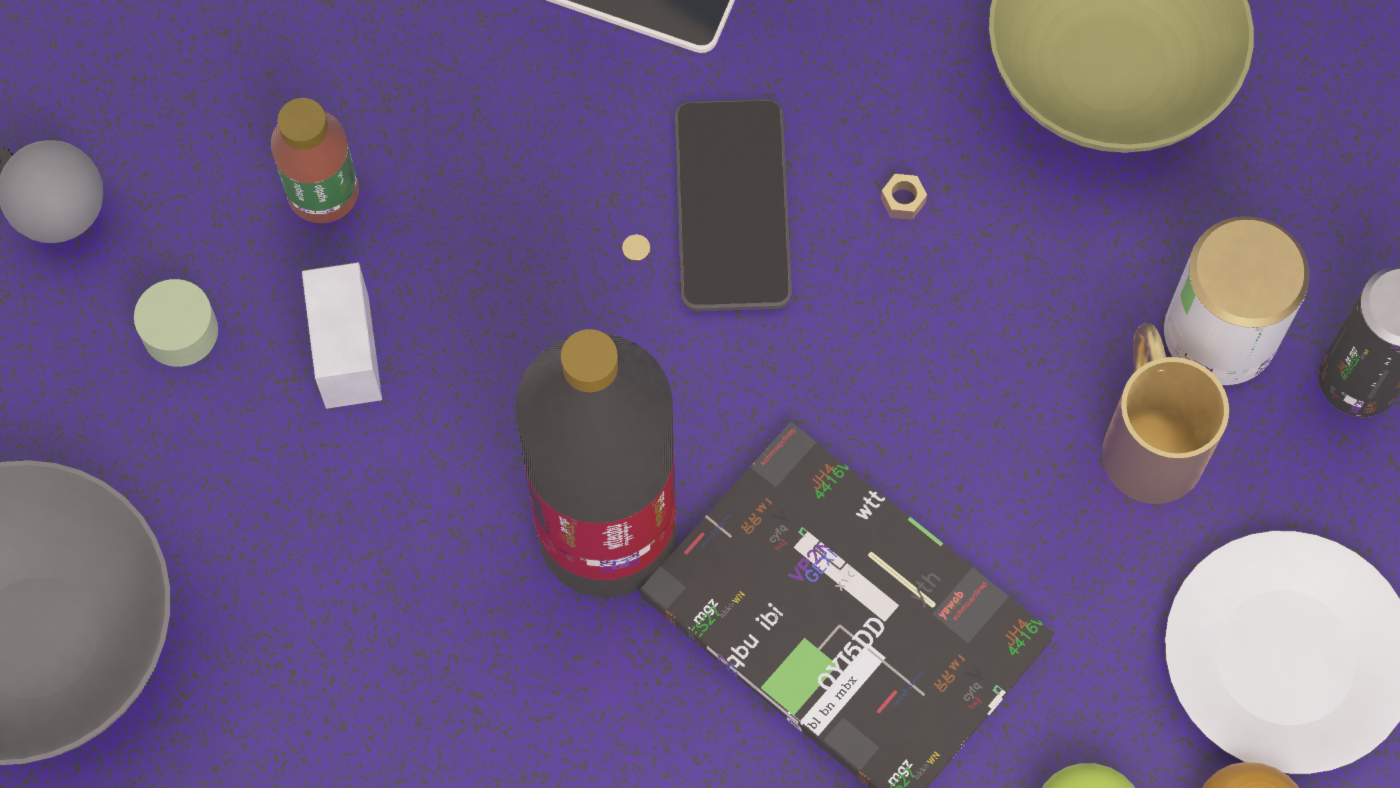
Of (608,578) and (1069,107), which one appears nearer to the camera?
(608,578)

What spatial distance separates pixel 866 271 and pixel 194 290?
0.436m

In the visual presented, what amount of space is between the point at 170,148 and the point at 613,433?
19.60 inches

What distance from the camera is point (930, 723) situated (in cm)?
174.8

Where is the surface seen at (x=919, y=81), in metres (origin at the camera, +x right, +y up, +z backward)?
(0.148, 0.210, -1.919)

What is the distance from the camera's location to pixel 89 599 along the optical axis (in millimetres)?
1789

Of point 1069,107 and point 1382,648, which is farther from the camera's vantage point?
point 1069,107

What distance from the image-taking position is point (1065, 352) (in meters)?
1.851

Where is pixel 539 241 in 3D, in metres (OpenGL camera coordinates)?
(-0.106, 0.100, -1.878)

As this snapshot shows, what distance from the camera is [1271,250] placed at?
175.7 cm

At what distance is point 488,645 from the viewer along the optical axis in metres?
1.783

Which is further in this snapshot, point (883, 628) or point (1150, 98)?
point (1150, 98)

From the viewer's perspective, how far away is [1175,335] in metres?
1.821

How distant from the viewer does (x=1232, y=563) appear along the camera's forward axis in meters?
1.786

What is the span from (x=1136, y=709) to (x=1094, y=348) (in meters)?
0.241

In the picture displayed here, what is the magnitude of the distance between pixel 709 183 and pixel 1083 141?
246mm

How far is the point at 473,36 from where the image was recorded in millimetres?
1930

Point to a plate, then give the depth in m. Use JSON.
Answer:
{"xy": [1287, 651], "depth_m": 1.778}

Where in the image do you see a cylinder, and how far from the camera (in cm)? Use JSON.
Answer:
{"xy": [176, 322], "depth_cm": 182.7}
